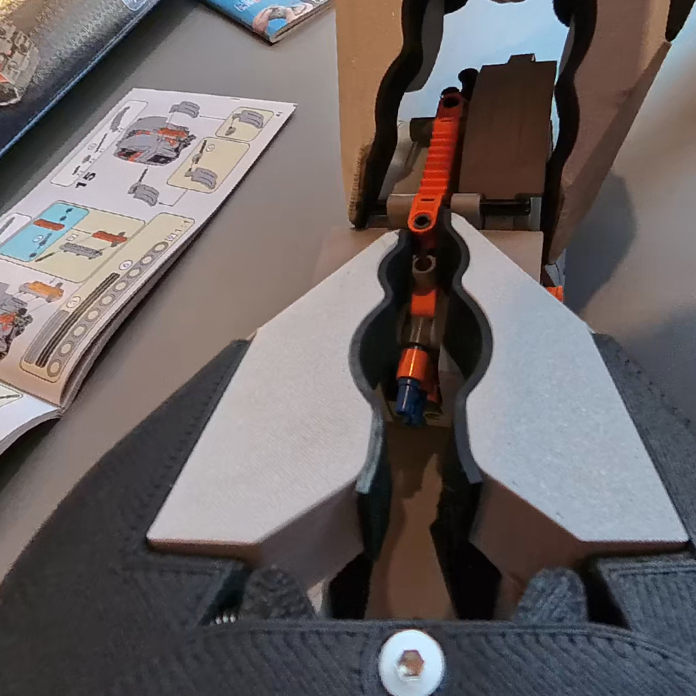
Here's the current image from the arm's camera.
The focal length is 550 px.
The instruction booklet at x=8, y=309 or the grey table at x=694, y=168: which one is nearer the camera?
the grey table
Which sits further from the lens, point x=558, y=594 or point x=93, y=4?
point x=93, y=4
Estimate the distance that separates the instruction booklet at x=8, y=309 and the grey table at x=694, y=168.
around 29.8 cm
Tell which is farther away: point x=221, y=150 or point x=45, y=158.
point x=45, y=158
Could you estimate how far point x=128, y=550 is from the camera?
around 7.2 cm
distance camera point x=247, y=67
around 32.8 cm
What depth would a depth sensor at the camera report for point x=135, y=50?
around 38.2 cm
